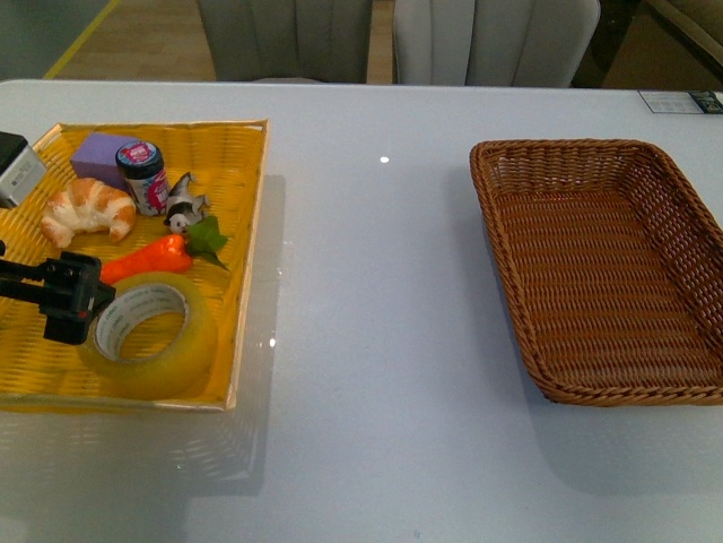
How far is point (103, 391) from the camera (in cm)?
40.5
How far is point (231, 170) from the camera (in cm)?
61.0
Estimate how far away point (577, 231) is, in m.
0.54
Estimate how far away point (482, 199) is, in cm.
49.6
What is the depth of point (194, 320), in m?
0.40
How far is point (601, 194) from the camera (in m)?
0.58
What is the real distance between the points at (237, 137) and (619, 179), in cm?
52.5
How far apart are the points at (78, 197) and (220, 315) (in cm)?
23.6
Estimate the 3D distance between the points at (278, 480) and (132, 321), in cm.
21.3
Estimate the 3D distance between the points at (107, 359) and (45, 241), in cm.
23.3
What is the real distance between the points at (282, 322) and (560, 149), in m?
0.41
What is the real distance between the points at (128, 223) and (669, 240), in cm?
64.4
